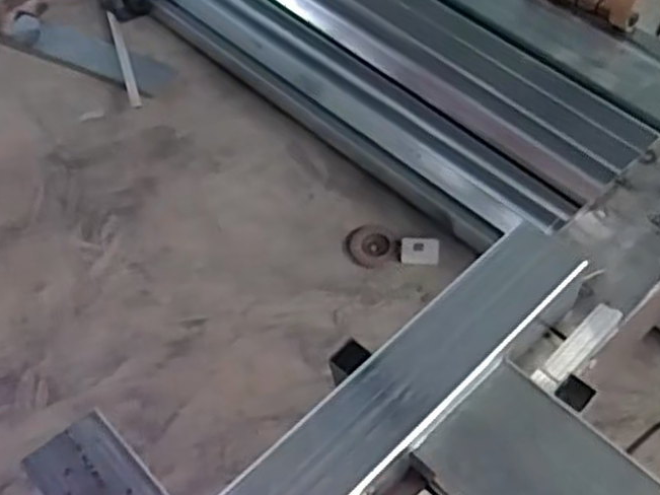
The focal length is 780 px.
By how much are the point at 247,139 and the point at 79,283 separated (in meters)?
0.468

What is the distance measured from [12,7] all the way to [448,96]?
114.3cm

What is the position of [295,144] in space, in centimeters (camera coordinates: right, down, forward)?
(-7.5, -22.6, 172.4)

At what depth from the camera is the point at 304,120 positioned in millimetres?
1768

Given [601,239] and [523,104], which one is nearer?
[601,239]

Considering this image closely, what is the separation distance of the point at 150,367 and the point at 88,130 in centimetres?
65.9

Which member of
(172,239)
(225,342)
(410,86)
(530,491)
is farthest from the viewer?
(410,86)

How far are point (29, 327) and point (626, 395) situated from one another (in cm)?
108.7

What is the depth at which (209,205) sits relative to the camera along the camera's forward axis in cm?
164.4

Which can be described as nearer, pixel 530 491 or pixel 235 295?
pixel 530 491

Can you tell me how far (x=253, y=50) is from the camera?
185.1 cm

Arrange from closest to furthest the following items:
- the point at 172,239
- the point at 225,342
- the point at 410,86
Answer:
1. the point at 225,342
2. the point at 172,239
3. the point at 410,86

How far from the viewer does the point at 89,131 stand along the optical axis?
5.915 ft

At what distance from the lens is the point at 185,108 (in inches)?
71.42

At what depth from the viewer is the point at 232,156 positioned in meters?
1.706

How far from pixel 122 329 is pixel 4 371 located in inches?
8.28

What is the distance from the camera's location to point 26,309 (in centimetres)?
152.5

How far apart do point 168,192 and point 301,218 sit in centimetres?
29.4

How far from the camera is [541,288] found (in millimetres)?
449

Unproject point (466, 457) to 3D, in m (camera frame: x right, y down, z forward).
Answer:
(0.072, 0.111, 0.409)

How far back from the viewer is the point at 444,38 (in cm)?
181.4

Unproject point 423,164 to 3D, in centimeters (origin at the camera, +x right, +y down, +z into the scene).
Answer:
(20.1, -17.8, 167.7)
